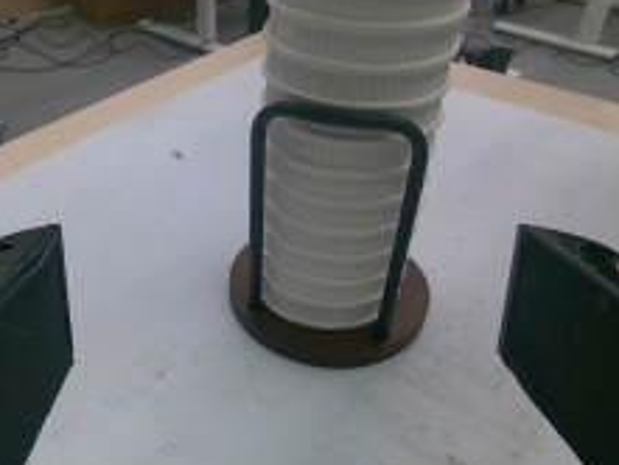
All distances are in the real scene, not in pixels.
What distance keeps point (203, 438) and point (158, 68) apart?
83.65 inches

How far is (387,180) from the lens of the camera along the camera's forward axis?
0.26 meters

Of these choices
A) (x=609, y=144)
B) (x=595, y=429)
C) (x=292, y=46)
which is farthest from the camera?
(x=609, y=144)

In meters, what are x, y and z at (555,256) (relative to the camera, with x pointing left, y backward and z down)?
(-0.036, -0.096, 0.004)

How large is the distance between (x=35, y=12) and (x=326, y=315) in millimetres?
2811

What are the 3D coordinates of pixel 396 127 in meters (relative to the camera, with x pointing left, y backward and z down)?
(-0.031, -0.235, -0.039)

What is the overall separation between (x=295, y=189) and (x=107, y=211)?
0.18 m

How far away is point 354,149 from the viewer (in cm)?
24.5

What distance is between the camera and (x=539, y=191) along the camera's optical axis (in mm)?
454

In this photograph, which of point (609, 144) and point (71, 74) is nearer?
point (609, 144)

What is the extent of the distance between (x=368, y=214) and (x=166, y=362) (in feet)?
0.40

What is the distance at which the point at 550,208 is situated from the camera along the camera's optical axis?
43.7cm

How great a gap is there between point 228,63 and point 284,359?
41.9 cm

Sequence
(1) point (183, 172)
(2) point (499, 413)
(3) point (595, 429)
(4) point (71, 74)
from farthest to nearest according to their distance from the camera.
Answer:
(4) point (71, 74), (1) point (183, 172), (2) point (499, 413), (3) point (595, 429)

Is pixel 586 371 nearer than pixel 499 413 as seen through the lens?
Yes

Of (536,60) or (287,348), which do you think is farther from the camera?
(536,60)

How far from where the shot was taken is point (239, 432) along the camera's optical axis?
0.866 ft

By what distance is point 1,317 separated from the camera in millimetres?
70

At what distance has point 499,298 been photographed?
35.5 centimetres

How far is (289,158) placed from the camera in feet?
0.84

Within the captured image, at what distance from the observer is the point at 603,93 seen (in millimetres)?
2314

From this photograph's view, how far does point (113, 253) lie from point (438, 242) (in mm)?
201

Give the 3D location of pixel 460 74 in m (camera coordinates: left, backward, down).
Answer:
(-0.152, -0.654, -0.162)
